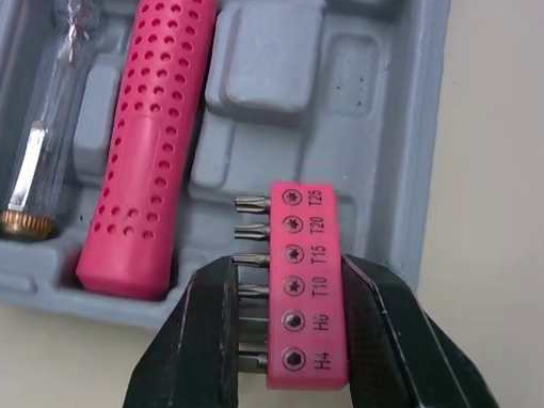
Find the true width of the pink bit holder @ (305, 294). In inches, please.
0.6 inches.
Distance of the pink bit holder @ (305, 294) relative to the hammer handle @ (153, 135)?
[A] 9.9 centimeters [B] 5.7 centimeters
[B] 5.7 centimeters
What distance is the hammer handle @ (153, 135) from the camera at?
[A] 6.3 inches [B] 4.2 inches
[B] 4.2 inches
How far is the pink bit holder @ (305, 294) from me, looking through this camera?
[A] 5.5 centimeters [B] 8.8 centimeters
[B] 8.8 centimeters
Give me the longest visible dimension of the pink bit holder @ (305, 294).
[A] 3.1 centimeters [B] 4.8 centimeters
[B] 4.8 centimeters
